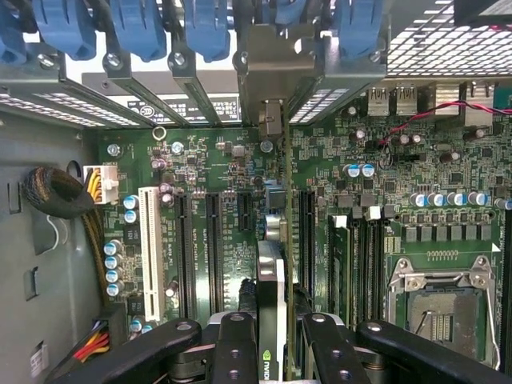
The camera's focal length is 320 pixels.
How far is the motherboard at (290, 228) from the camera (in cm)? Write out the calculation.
True size ≈ 27.4 cm
Opposite edges: (105, 217), (504, 241)
Apparent size = √((504 - 105)² + (241 - 217)²) = 400 px
Distance = focal length × true size / apparent size = 320 × 27.4 / 400 = 21.9 cm
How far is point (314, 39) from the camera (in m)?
0.097
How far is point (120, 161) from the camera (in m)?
0.206
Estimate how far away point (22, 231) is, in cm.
14.6
